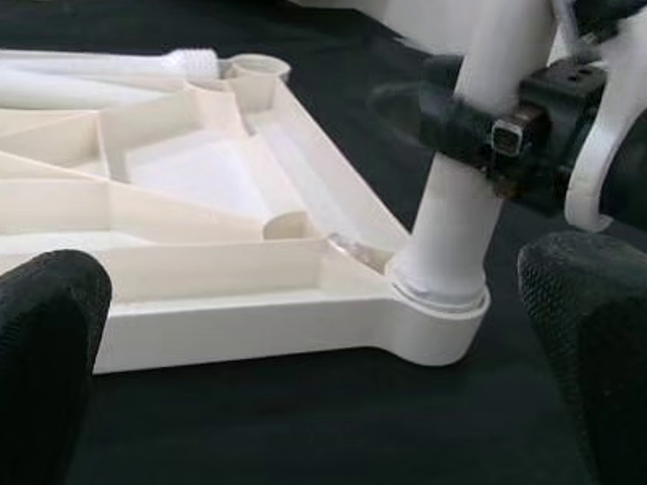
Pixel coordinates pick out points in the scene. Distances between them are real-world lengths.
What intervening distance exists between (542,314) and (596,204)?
0.202 m

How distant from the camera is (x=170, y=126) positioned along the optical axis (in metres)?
0.502

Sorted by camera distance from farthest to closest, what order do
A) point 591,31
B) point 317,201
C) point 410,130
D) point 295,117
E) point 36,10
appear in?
1. point 36,10
2. point 295,117
3. point 317,201
4. point 410,130
5. point 591,31

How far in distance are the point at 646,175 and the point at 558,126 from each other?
38 millimetres

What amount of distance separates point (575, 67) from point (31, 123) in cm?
34.7

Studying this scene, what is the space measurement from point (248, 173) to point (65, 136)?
12.9 cm

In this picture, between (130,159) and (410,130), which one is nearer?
(410,130)

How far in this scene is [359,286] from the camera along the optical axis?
0.355m

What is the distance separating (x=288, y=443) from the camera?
11.74 inches

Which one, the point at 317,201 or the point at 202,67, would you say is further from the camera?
the point at 202,67

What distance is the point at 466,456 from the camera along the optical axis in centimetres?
31.3

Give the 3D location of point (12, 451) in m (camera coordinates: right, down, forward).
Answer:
(-0.032, 0.022, 0.067)

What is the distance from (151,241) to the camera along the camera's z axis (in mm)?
388

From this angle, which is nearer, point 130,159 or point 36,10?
point 130,159

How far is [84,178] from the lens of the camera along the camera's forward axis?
1.266 ft

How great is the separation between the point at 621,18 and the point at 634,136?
0.155ft

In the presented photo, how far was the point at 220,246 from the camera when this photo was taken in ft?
1.159

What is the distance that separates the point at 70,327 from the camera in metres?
0.083

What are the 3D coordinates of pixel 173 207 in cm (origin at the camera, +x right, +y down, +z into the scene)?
(-8.9, -2.1, 38.7)

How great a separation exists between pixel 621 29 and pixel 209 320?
21.9 centimetres

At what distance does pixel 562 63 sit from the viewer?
0.288 meters

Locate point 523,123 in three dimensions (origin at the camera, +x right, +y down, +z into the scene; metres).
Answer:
(0.082, -0.050, 0.276)

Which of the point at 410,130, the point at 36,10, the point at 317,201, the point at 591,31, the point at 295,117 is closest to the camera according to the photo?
the point at 591,31
